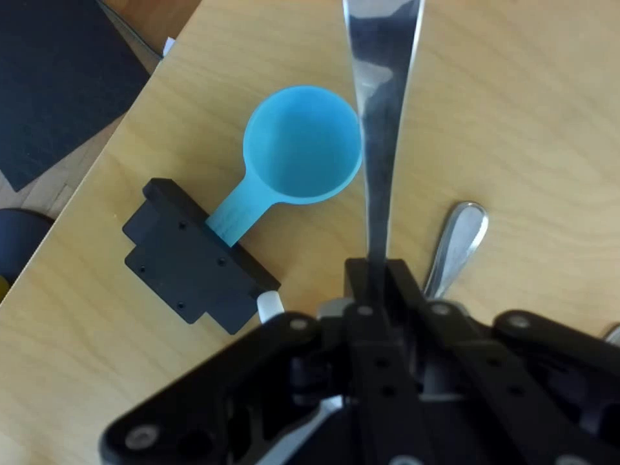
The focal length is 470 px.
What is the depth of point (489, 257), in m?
0.316
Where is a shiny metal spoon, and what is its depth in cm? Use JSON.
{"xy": [466, 223], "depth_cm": 31.3}
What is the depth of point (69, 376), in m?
0.312
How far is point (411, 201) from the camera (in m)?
0.319
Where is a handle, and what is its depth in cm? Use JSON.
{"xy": [248, 201], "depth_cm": 28.2}
